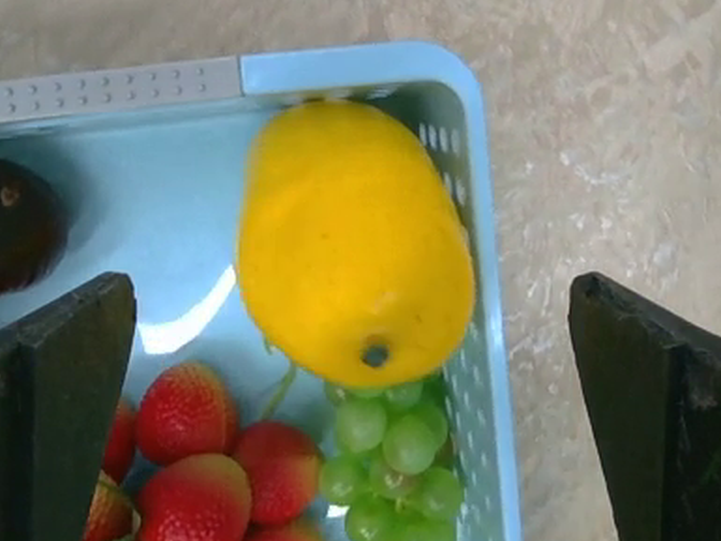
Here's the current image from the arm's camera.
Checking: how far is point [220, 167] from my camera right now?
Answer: Approximately 27.6 centimeters
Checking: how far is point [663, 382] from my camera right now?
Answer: Approximately 10.7 centimeters
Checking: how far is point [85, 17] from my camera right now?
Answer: Approximately 26.3 centimeters
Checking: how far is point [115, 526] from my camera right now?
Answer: Approximately 23.6 centimeters
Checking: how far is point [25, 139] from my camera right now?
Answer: Approximately 26.8 centimeters
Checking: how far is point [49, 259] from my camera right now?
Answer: Approximately 25.9 centimeters
